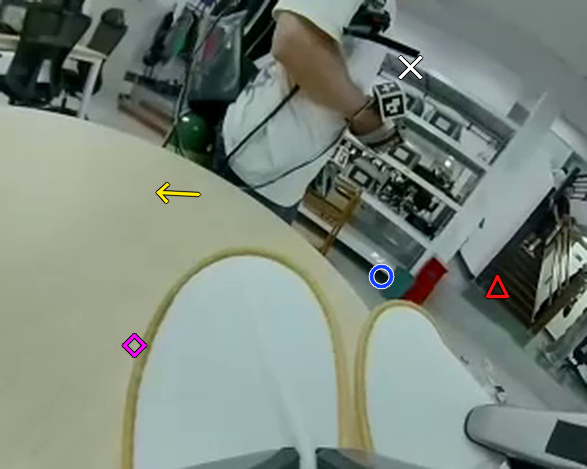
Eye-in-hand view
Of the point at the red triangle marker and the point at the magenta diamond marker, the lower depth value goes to the point at the magenta diamond marker.
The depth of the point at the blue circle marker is 2.95 metres.
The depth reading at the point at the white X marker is 2.54 metres.
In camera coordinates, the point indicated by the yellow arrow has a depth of 0.44 metres.
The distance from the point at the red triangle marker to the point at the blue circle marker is 3.13 metres.
